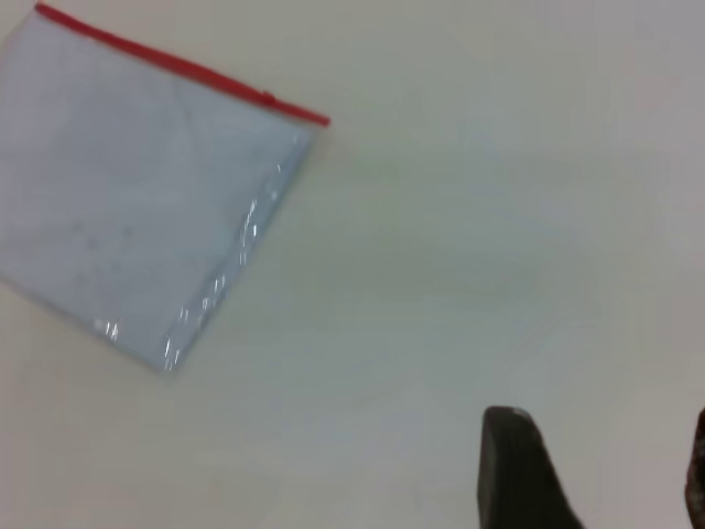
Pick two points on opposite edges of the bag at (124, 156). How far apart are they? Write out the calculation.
True size ≈ 23.7 cm
Opposite edges: (42, 301), (180, 59)
Apparent size = sqrt((180 - 42)^2 + (301 - 59)^2) = 279 px
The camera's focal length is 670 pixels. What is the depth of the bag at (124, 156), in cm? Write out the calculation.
Depth = focal length * true size / apparent size = 670 * 23.7 / 279 = 56.9 cm
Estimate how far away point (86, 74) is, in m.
0.595
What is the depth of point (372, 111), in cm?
55.6
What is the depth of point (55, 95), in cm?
58.9
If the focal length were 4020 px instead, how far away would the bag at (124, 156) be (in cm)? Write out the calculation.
Depth = focal length * true size / apparent size = 4020 * 23.7 / 279 = 341.5 cm
